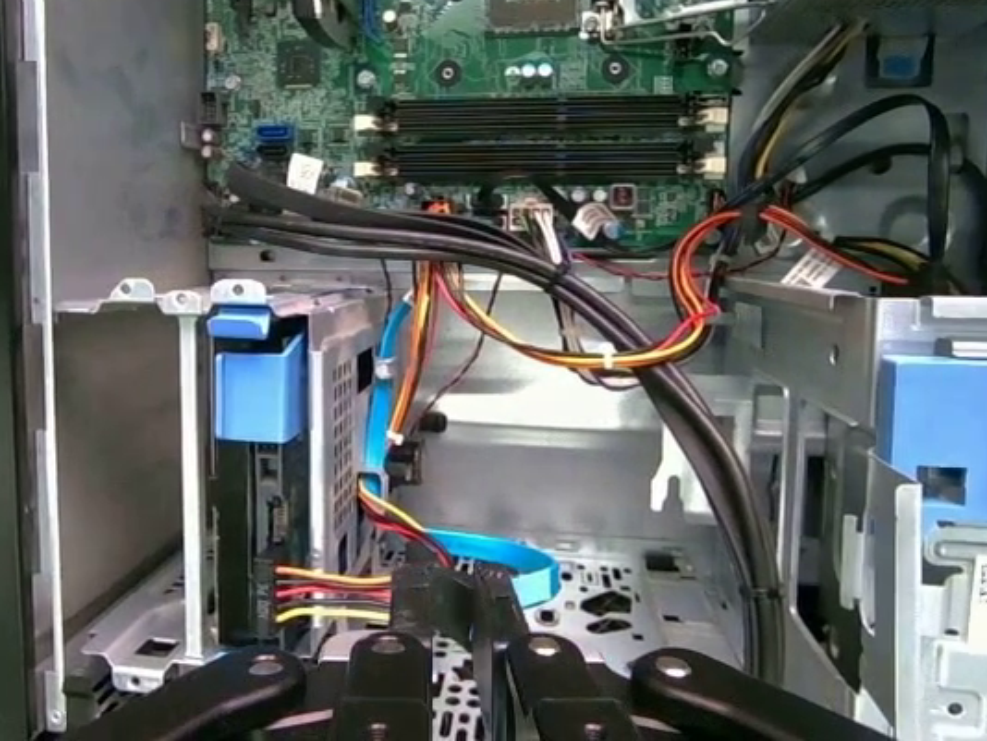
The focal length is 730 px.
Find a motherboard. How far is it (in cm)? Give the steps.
Pixel: (409, 48)
Opposite edges: (206, 51), (731, 51)
Apparent span = 731 − 206 = 525 px
Physical span ≈ 24.3 cm
Distance from the camera = focal length × physical span ÷ apparent span = 730 × 24.3 ÷ 525 = 33.8 cm
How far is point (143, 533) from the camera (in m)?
0.307
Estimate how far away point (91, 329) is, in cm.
27.8
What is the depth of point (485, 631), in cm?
12.6
